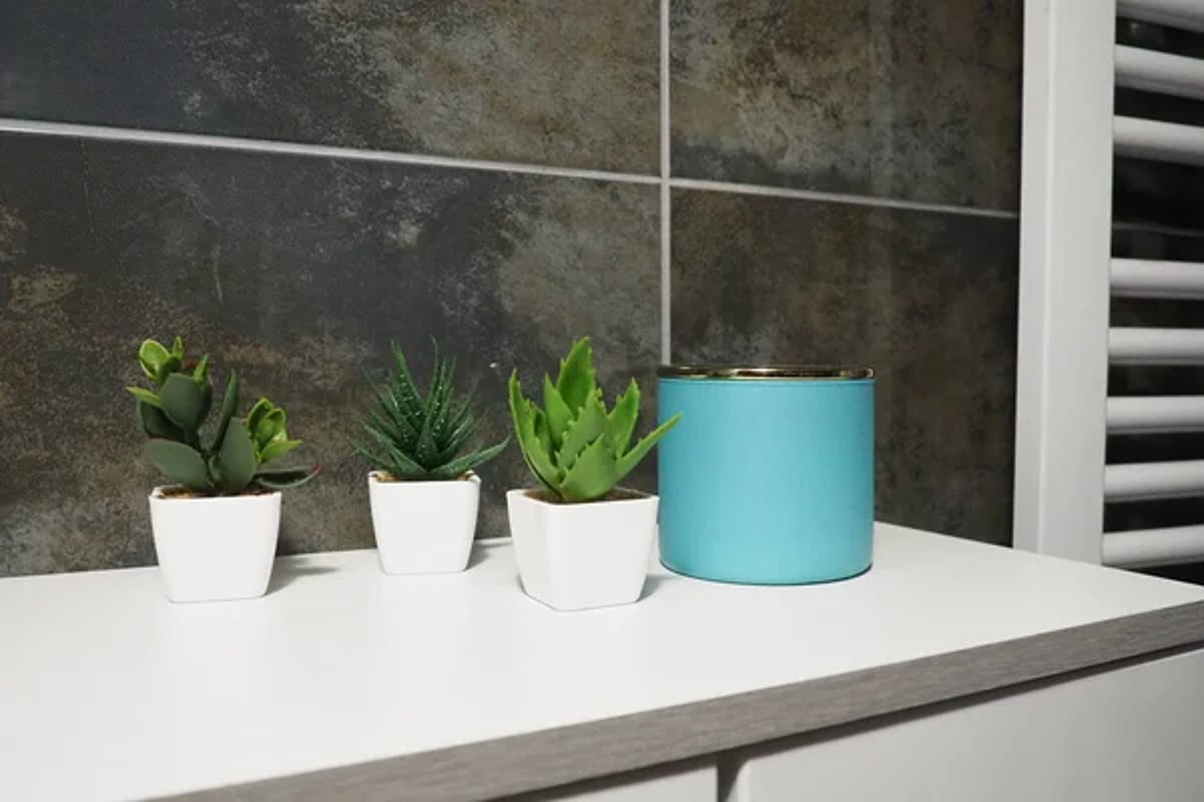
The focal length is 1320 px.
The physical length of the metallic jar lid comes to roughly 10.1 cm.
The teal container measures 10.0 cm across.
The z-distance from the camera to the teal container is 61.3 cm.
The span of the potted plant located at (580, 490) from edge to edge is 6.5 cm.
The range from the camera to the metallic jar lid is 61.3 cm.
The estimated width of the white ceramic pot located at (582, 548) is 6.0 cm.
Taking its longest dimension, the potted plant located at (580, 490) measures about 11.6 cm.
